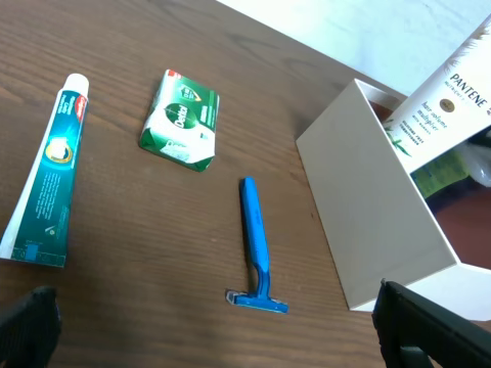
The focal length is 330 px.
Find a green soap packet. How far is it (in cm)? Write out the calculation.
Pixel: (179, 136)
Opposite edges: (152, 107), (214, 132)
Apparent span = √((214 − 152)² + (132 − 107)²) = 67 px
Real span ≈ 5.4 cm
Depth = focal length × real span ÷ apparent span = 330 × 5.4 ÷ 67 = 26.6 cm
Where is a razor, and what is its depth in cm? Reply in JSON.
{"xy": [256, 300], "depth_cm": 21.7}
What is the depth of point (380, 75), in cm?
65.1
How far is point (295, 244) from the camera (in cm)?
28.1
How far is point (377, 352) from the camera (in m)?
0.253
